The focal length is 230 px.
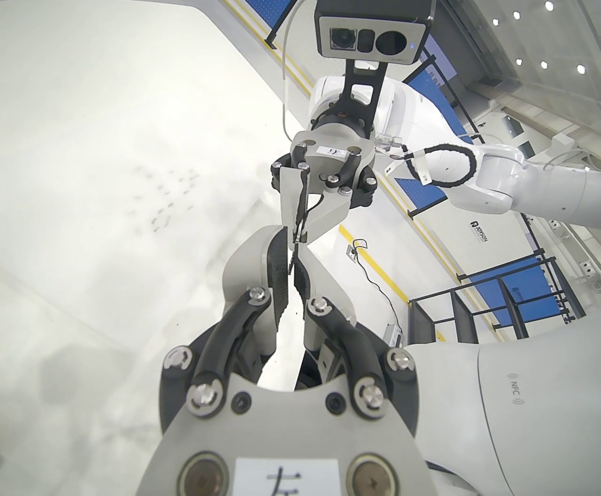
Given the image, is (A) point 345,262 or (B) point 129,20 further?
(A) point 345,262

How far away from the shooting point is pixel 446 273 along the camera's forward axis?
148.60 inches

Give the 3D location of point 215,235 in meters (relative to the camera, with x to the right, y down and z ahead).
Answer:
(-0.098, -0.017, 0.290)

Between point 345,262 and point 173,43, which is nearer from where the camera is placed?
point 173,43

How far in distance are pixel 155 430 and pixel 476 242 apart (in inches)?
176.60

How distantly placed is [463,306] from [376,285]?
773mm

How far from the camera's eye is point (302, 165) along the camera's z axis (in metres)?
0.168

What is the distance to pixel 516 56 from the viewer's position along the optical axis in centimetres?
325.5

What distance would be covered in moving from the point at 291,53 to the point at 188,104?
3.138m

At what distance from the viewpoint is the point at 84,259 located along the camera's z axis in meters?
0.189

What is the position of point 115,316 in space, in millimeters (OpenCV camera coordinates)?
(-154, 60, 191)

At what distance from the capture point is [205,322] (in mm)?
244

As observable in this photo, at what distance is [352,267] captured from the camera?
1.908 meters

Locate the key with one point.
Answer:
[296, 237]

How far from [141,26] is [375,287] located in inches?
83.40

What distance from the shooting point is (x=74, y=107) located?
0.743ft

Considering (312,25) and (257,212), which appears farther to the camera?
(312,25)

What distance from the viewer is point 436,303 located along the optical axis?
270.4 centimetres
